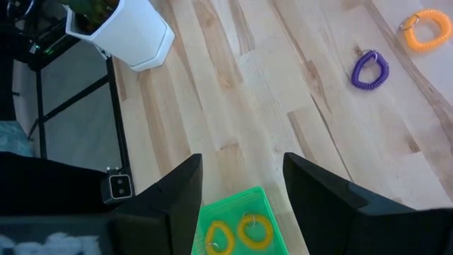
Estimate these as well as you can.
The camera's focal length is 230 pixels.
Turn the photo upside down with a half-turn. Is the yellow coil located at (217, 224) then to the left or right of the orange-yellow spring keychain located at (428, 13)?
right
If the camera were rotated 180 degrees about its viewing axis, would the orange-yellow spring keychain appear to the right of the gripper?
no
